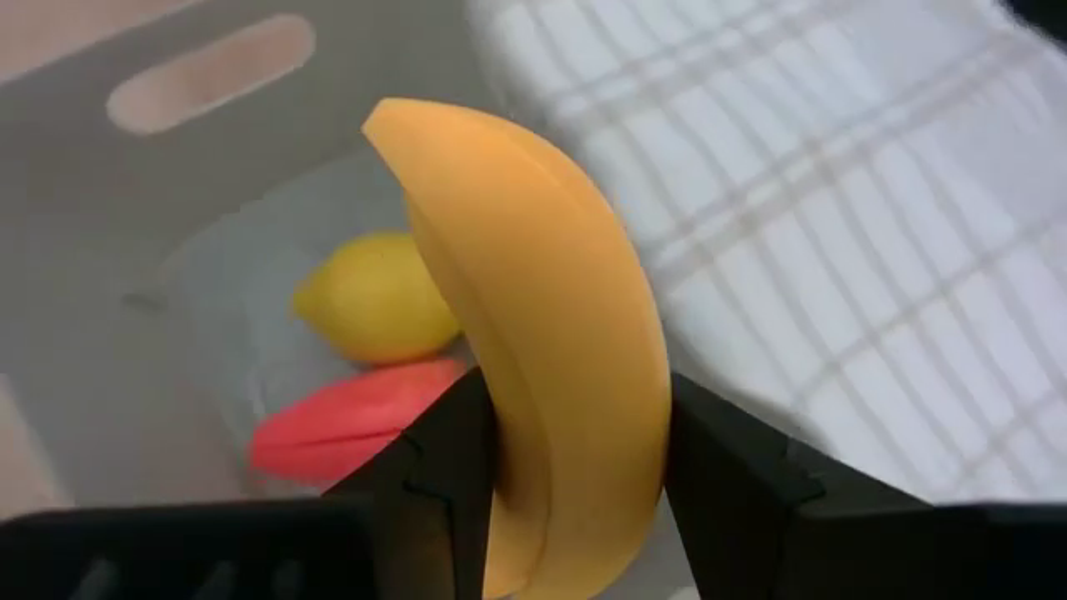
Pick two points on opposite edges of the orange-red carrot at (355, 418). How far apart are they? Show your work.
True size ≈ 6.4 cm
Endpoints: (264, 472), (454, 361)
Apparent size = √((454 − 264)² + (472 − 361)²) = 220 px
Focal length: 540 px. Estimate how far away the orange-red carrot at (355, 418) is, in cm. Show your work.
Depth = focal length × true size ÷ apparent size = 540 × 6.4 ÷ 220 = 15.7 cm
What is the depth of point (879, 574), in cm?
4.6
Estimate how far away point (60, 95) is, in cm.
12.7
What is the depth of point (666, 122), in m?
0.211
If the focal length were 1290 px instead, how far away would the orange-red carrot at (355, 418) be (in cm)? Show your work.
Depth = focal length × true size ÷ apparent size = 1290 × 6.4 ÷ 220 = 37.5 cm
